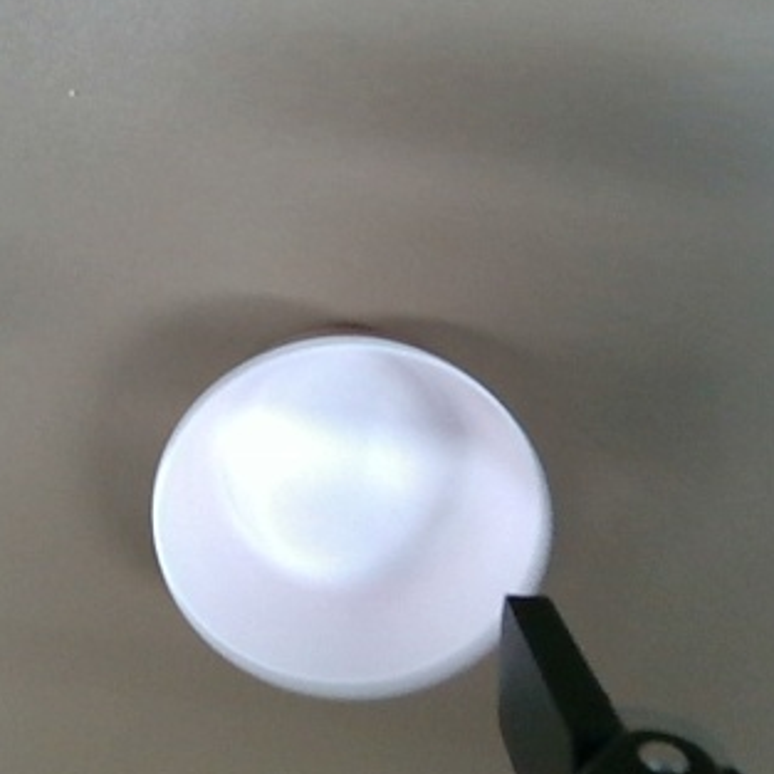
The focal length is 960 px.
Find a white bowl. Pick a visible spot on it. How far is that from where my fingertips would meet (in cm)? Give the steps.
Where the fingertips would meet: pixel (219, 650), depth ≈ 16.4 cm
White bowl: pixel (352, 513), depth ≈ 32.3 cm
Forward = object depth - fingertip depth = 32.3 - 16.4 = 15.9 cm
Right of the fingertips ≈ 3.5 cm
Down from the fingertips ≈ 1.4 cm
Distance = √(forward² + right² + down²) = √(15.9² + 3.5² + 1.4²) = 16.3 cm
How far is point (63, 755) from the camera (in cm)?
36.0
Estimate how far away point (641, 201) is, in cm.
29.9
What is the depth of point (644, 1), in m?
0.284
